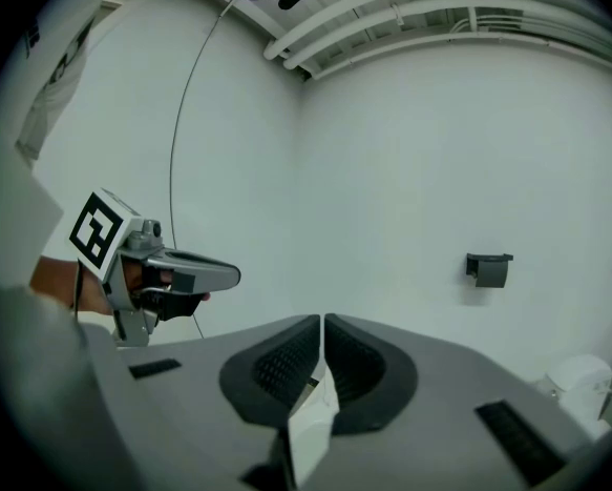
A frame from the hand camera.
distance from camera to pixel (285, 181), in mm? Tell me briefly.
Estimated at 1044 millimeters.
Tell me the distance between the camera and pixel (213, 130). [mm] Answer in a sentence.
That's 636 millimeters.
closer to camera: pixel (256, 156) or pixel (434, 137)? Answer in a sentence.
Pixel (434, 137) is nearer the lens.
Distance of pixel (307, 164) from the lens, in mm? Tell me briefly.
Around 1045 millimeters.
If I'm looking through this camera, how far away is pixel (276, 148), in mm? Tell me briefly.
960 millimeters or so.
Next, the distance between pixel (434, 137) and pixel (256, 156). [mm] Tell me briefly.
Just about 981 millimeters.
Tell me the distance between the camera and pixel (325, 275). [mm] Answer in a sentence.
Its depth is about 952 millimeters.
